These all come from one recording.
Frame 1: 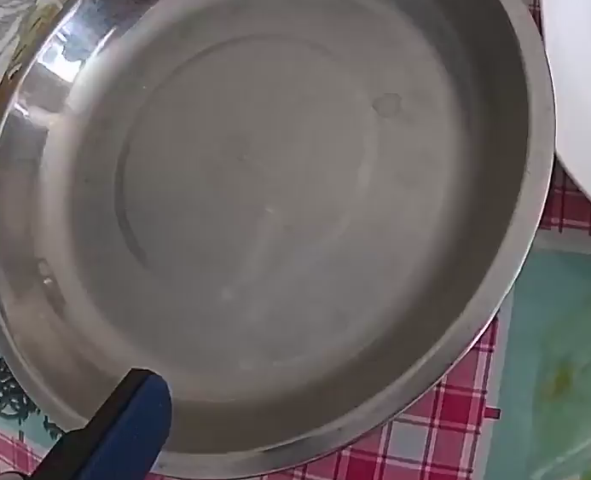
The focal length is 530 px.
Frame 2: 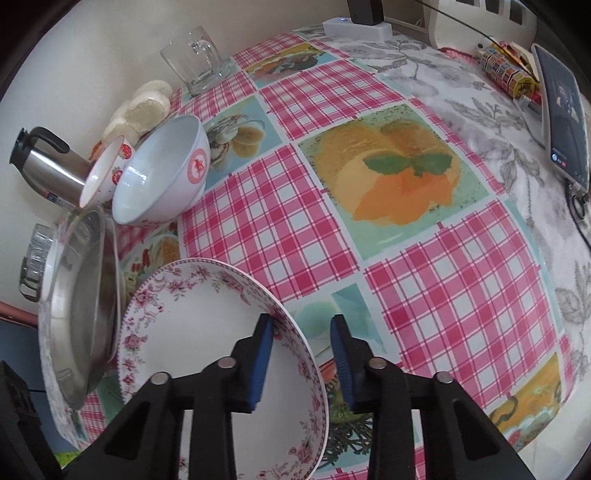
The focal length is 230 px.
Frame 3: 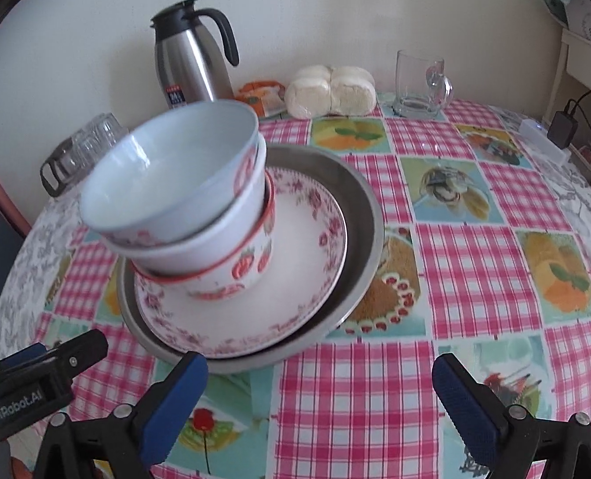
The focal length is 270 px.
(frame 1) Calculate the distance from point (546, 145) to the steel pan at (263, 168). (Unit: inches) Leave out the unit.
4.2

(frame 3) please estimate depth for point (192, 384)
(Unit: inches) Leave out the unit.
3.4

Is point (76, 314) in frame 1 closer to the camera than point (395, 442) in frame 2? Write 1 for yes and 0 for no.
0

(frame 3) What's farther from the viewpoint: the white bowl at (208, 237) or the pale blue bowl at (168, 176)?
pale blue bowl

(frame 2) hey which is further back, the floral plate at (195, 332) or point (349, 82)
point (349, 82)

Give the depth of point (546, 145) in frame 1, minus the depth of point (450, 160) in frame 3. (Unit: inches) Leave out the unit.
-7.3

